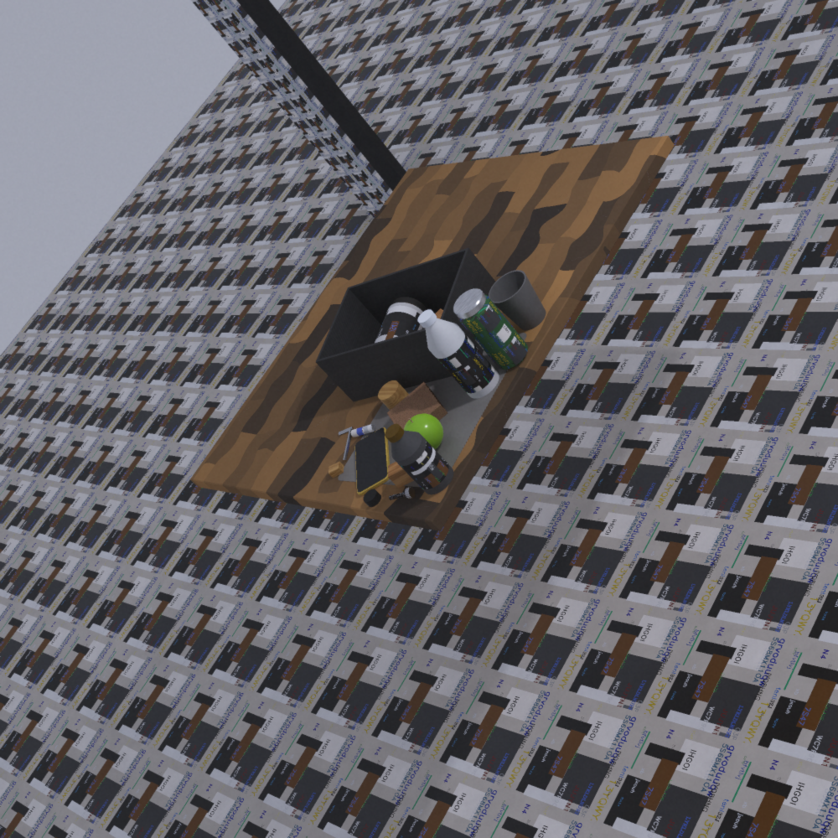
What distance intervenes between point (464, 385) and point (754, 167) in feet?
6.163

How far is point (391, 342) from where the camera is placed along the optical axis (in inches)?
95.41

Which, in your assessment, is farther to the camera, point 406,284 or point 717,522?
point 717,522

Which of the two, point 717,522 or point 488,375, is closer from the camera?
point 488,375

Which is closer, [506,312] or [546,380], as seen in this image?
[506,312]

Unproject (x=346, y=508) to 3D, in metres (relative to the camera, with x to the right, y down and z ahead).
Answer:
(-0.129, 0.159, 2.390)

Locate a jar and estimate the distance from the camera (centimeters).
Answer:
(490, 328), 229.2 centimeters

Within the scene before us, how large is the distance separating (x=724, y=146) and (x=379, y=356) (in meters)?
1.969

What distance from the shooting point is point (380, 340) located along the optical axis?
2.515 meters

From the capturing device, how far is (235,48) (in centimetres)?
453.2

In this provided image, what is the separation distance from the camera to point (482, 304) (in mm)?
2274

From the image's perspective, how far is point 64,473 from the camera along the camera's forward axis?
5.275 m

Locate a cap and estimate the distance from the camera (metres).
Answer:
[372,498], 2.327 metres

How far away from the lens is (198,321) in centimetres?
545.1

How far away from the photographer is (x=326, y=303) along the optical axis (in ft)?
9.613

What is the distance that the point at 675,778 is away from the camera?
2.681 metres

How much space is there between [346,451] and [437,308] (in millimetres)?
348

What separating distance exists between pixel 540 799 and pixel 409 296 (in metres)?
1.109

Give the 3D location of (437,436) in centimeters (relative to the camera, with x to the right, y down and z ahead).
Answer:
(3.1, 3.0, 230.2)
